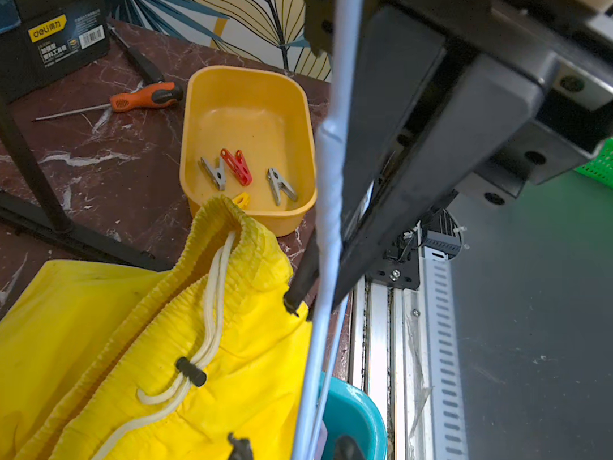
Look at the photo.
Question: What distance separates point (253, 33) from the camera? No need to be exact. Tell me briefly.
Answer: Close to 69 centimetres.

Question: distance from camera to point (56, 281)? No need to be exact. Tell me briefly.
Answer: Around 29 centimetres.

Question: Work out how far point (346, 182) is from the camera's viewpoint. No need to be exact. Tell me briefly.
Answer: Point (346, 182) sits about 10 centimetres away.

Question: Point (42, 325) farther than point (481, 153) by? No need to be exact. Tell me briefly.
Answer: Approximately 16 centimetres.

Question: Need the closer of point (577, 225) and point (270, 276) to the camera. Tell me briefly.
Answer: Looks like point (270, 276).

